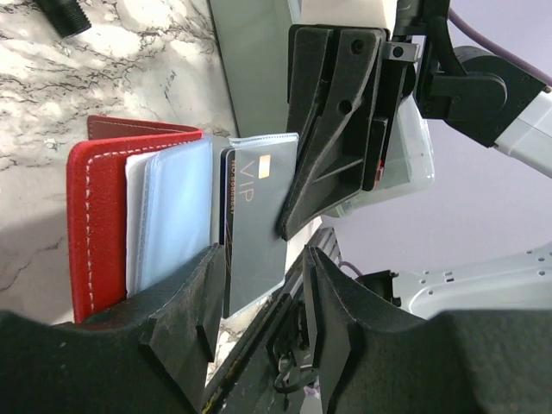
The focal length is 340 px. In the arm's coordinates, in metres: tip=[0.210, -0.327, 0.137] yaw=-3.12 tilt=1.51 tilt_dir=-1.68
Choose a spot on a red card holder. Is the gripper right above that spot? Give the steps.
Red card holder: at (97, 180)
Going straight down, the gripper lands at: (71, 291)
Gap right in the image ~ -0.075 m (measured in the arm's xy plane; from this camera angle, the point appears right of the landing spot)
Gap up in the image ~ -0.006 m (measured in the arm's xy plane; from this camera angle, the point appears above the landing spot)
Image right, in the arm's axes = (cos(yaw), sin(yaw)) = (cos(-3.12), sin(-3.12)) = (-1.000, -0.022)
Image up, in the arm's axes = (-sin(yaw), cos(yaw)) = (0.022, -1.000)
Move = gap right * image right + gap up * image up = -0.075 * (-1.000, -0.022) + (-0.006) * (0.022, -1.000) = (0.075, 0.008) m
Goal = tip + move = (0.210, -0.327) + (0.075, 0.008) = (0.285, -0.319) m
Distance to move = sqrt(0.075**2 + 0.008**2) = 0.075 m
Lined up (within 0.02 m)? 0.075 >= 0.02, so no
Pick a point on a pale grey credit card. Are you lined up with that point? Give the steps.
Pale grey credit card: at (257, 168)
Going straight down, the gripper lands at: (71, 291)
Gap right in the image ~ -0.011 m (measured in the arm's xy plane; from this camera angle, the point appears right of the landing spot)
Gap up in the image ~ 0.038 m
Image right, in the arm's axes = (cos(yaw), sin(yaw)) = (cos(-3.12), sin(-3.12)) = (-1.000, -0.022)
Image up, in the arm's axes = (-sin(yaw), cos(yaw)) = (0.022, -1.000)
Move = gap right * image right + gap up * image up = -0.011 * (-1.000, -0.022) + 0.038 * (0.022, -1.000) = (0.012, -0.038) m
Goal = tip + move = (0.210, -0.327) + (0.012, -0.038) = (0.222, -0.365) m
Distance to move = sqrt(0.012**2 + (-0.038)**2) = 0.040 m
Lined up (within 0.02 m)? 0.040 >= 0.02, so no
